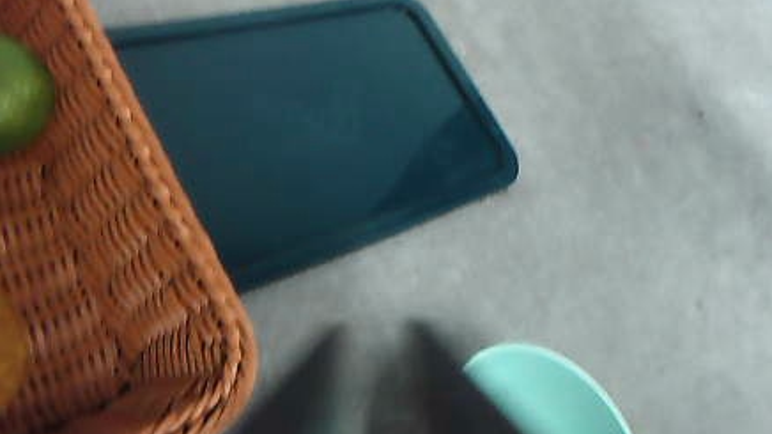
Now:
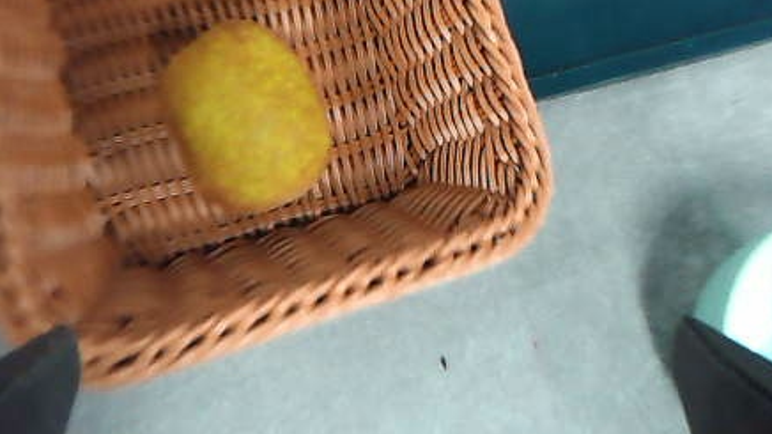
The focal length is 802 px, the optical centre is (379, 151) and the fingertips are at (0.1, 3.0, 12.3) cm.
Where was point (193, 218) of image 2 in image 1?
out of view
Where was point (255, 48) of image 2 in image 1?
out of view
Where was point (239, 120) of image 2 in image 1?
out of view
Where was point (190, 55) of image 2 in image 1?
out of view
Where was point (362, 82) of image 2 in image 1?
[62, 295]
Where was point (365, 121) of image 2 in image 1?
[69, 334]
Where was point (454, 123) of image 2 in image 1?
[159, 318]
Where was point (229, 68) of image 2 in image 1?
out of view
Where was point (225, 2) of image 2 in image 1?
out of view
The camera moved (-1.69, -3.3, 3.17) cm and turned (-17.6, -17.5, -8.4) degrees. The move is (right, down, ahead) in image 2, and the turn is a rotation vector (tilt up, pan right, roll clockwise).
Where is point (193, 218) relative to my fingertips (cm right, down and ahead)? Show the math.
In image 1: out of view, so can't triangulate
Depth ~ 31.4 cm
Right of the camera = (x - centre x) * depth / focal length = (193 - 379) * 31.4 / 802 = -7.3 cm
Down from the camera = (y - centre y) * depth / focal length = (218 - 151) * 31.4 / 802 = 2.6 cm
Offset = (right, down, depth) - fingertips = (-7.3, 2.6, 31.4) - (0.1, 3.0, 12.3) = (-7.4, -0.4, 19.1) cm
If I closed now, would that point be between the fingertips? no
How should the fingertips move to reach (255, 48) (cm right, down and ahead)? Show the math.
In image 1: out of view, so can't triangulate
Depth ~ 28.6 cm
Right of the camera = (x - centre x) * depth / focal length = (255 - 379) * 28.6 / 802 = -4.4 cm
Down from the camera = (y - centre y) * depth / focal length = (48 - 151) * 28.6 / 802 = -3.7 cm
Offset = (right, down, depth) - fingertips = (-4.4, -3.7, 28.6) - (0.1, 3.0, 12.3) = (-4.5, -6.7, 16.3) cm
If I closed now, would that point be between the fingertips? no
